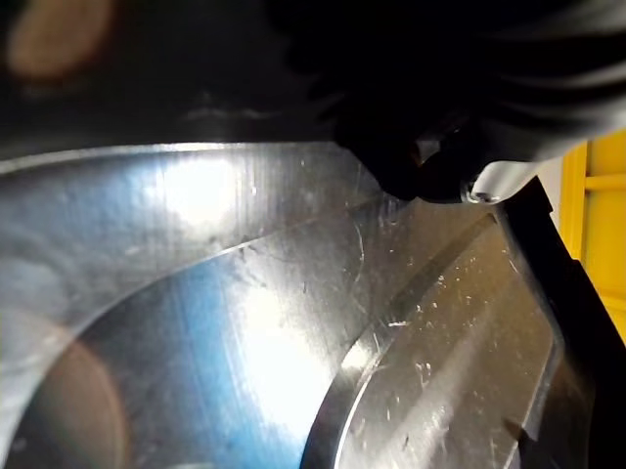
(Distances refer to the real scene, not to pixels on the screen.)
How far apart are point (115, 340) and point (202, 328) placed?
25 millimetres

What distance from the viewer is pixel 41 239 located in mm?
82

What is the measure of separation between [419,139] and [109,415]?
0.454ft

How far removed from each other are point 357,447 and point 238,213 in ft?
0.29

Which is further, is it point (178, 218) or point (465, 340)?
point (465, 340)

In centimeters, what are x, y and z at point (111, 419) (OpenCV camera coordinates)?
(-6.2, 5.3, 8.7)

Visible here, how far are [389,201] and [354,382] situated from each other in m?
0.08

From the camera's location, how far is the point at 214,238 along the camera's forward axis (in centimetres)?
10.3

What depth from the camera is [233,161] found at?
108 mm

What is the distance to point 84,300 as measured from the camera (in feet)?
0.29

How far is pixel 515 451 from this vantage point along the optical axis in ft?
0.57

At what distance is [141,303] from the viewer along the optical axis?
95 millimetres

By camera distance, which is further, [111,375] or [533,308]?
[533,308]

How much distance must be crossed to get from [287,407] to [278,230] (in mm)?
60

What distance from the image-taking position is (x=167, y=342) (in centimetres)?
9.8

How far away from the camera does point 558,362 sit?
0.617 feet

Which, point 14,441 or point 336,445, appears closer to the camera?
point 14,441

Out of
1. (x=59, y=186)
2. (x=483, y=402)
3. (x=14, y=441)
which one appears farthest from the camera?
(x=483, y=402)

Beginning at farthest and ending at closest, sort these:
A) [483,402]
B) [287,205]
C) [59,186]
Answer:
[483,402]
[287,205]
[59,186]

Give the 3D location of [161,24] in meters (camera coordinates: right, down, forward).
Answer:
(-0.040, -0.055, 0.074)

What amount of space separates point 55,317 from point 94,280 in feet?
0.04

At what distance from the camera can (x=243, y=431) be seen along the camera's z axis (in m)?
0.10

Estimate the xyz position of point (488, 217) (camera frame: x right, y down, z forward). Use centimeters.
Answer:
(9.2, -1.4, 16.2)
